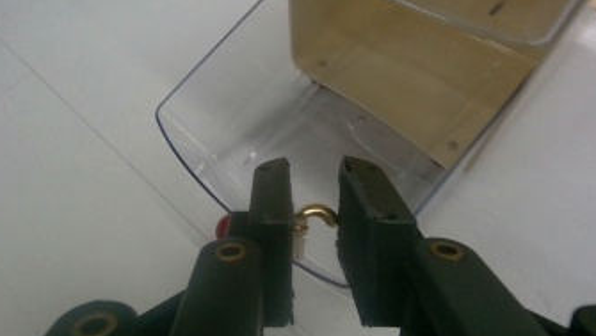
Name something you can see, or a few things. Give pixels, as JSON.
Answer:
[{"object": "small gold hook", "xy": [314, 214]}, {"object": "clear plastic drawer", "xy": [198, 125]}]

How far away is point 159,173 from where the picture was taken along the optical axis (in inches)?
9.16

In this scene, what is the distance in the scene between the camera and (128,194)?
8.90 inches

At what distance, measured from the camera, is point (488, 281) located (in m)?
0.064

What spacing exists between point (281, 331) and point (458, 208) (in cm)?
11.3

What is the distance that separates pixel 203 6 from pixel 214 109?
0.360 feet

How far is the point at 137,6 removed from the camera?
0.316m

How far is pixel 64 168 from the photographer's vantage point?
238mm

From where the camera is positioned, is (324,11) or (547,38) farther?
(324,11)

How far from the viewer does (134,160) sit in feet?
0.781

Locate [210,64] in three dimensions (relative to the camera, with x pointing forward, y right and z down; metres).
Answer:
(0.277, -0.063, -0.075)

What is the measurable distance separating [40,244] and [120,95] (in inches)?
4.40

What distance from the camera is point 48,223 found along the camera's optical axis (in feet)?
0.720

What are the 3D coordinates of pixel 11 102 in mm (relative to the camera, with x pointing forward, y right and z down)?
(270, -208, -48)

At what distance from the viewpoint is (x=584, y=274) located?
19.3cm

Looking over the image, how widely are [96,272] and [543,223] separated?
0.782 ft

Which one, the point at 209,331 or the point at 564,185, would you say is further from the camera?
the point at 564,185

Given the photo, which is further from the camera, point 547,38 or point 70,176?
point 70,176
